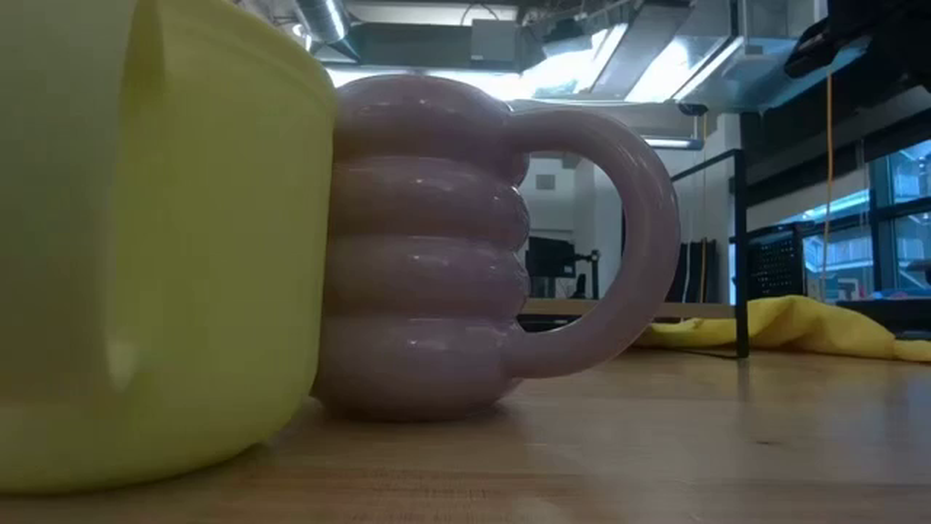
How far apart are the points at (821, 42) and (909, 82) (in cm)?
7.8
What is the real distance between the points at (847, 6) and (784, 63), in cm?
7.4
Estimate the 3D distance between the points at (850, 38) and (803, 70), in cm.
4.0
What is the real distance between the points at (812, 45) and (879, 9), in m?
0.06
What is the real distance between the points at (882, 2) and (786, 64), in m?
0.07
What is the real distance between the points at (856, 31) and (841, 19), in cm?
3.1
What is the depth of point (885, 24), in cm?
37.2
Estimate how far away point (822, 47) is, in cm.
43.1
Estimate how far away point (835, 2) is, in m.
0.38
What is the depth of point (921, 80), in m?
0.38
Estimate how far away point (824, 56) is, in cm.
41.4
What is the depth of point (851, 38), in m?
0.40
